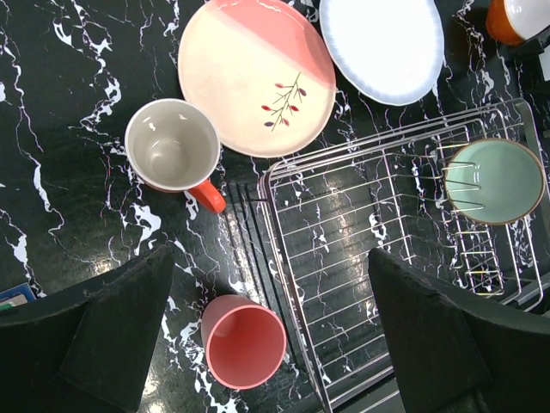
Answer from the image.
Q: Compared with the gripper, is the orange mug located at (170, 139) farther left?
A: yes
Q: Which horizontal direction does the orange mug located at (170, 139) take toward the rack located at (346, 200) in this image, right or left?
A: right
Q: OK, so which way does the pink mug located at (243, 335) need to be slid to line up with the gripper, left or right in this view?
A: right
